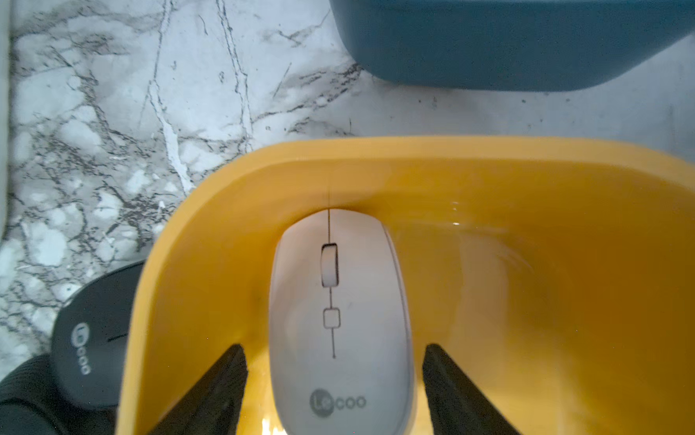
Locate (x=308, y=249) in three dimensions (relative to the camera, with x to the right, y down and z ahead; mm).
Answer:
(-16, 12, 105)

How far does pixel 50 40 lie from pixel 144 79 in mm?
90

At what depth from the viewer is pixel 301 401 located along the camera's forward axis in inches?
3.76

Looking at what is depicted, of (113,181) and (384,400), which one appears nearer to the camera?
(384,400)

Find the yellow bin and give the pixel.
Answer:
(376,153)

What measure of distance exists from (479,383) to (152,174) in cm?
20.1

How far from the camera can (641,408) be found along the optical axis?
0.305ft

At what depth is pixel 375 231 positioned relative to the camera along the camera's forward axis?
10.8cm

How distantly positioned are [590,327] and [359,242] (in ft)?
0.312

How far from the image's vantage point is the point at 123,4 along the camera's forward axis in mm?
173

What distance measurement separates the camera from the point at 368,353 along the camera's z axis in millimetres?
96

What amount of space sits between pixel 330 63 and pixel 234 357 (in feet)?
0.467

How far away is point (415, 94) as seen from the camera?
14.0cm

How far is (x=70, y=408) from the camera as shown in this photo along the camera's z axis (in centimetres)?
12.2

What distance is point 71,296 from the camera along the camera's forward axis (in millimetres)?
150

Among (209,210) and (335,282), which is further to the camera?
(335,282)

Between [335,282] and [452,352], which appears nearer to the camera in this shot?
[335,282]

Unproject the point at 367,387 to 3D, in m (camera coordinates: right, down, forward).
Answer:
(0.007, 0.057, 0.095)
